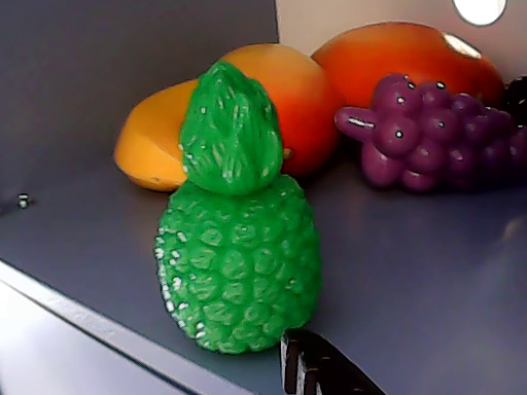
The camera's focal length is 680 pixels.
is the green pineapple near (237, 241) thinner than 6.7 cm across Yes.
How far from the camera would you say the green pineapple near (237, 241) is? 0.152 m.
